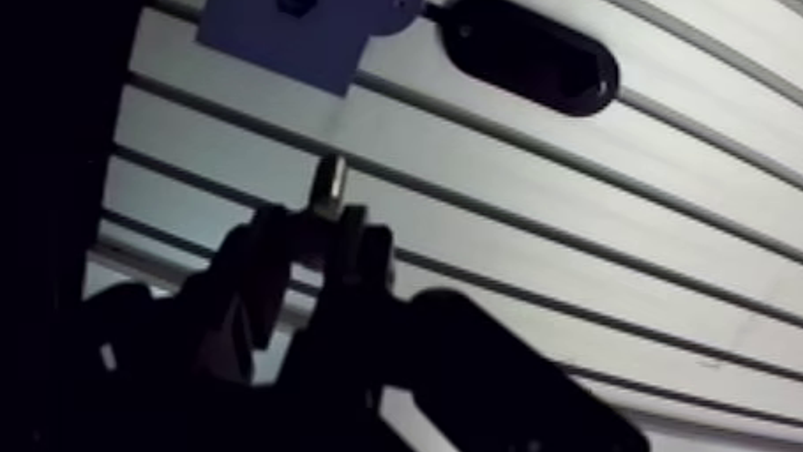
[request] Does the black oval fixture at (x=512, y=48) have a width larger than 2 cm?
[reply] Yep.
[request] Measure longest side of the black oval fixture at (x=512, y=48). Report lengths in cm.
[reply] 11.2 cm.
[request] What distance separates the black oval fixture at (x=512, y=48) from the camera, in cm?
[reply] 35.5 cm.
